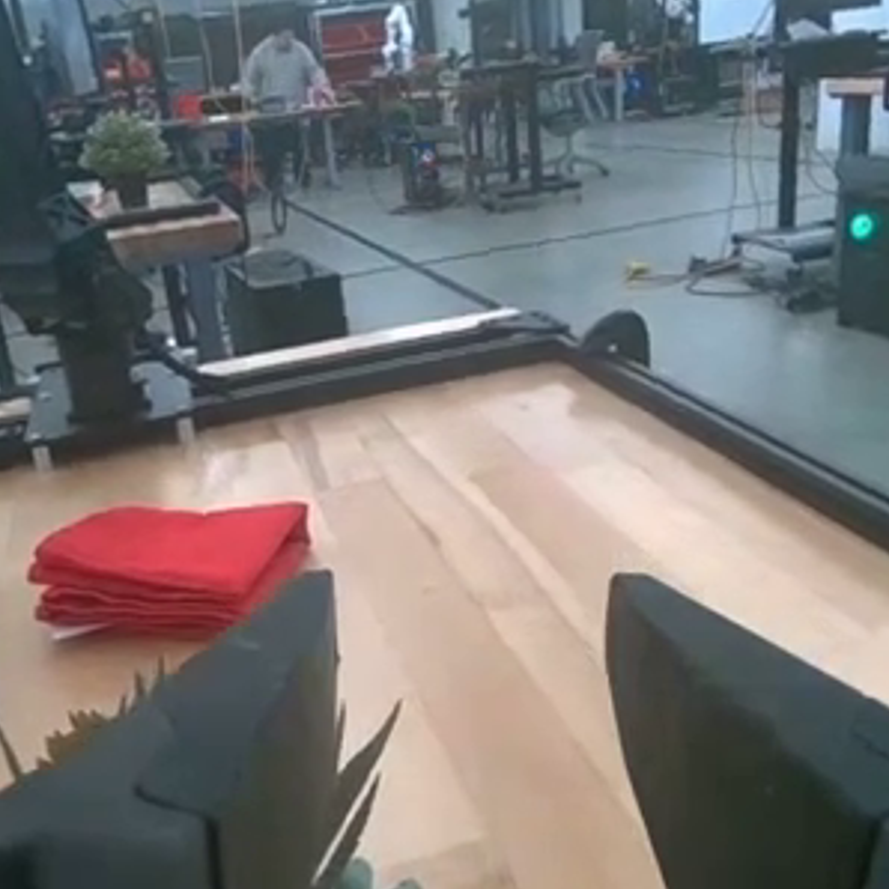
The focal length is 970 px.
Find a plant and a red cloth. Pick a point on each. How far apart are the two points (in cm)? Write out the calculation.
Plant: pixel (126, 153), depth ≈ 237.2 cm
Red cloth: pixel (144, 571), depth ≈ 48.1 cm
Gap in the image plane ≈ 98.2 cm
Depth gap = 237.2 − 48.1 = 189.1 cm
Total distance = √(gap in the image plane² + depth gap²) = √(98.2² + 189.1²) = 213.1 cm
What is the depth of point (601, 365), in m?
0.793
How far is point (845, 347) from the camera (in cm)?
347.0
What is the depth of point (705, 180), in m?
4.747
